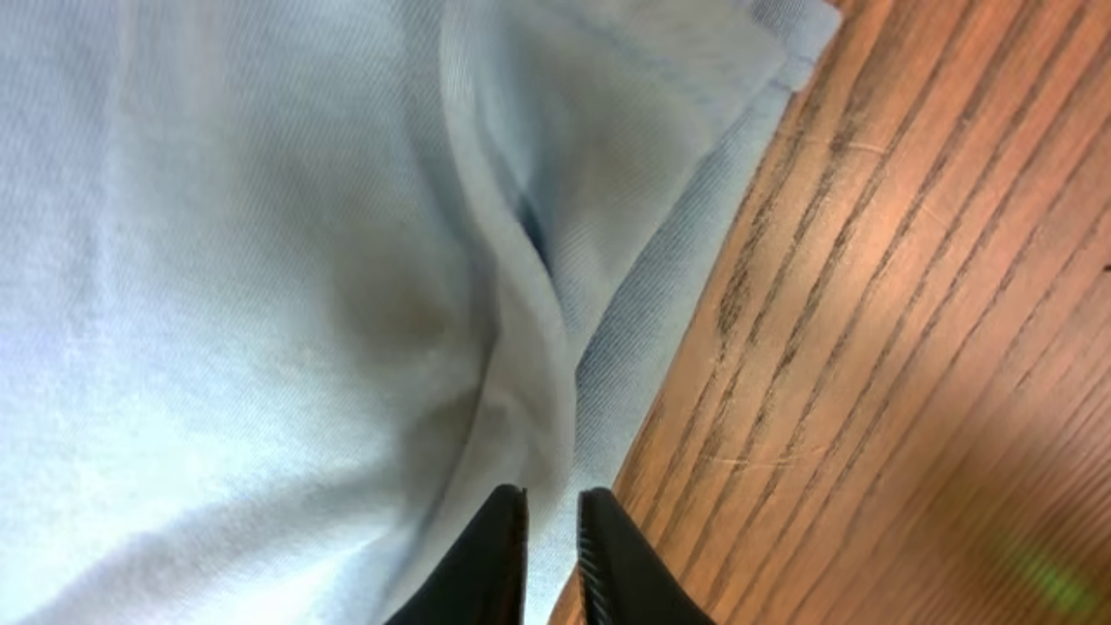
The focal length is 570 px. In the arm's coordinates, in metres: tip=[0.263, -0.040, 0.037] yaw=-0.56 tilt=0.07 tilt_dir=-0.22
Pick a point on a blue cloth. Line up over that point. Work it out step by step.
Blue cloth: pixel (368, 209)
Spot straight below the gripper: (540, 396)
Error right in the image ≈ -0.036 m
Error up in the image ≈ 0.042 m
Image right, in the arm's axes = (cos(yaw), sin(yaw)) = (cos(-0.56), sin(-0.56)) = (0.847, -0.531)
Image up, in the arm's axes = (-sin(yaw), cos(yaw)) = (0.531, 0.847)
Move = error right · image right + error up · image up = -0.036 · (0.847, -0.531) + 0.042 · (0.531, 0.847) = (-0.008, 0.055) m
New position = tip + move = (0.263, -0.040) + (-0.008, 0.055) = (0.255, 0.015) m
Length of the move = √((-0.008)² + 0.055²) = 0.056 m
Lined up before the move (within 0.02 m)? 0.056 ≥ 0.02, so no
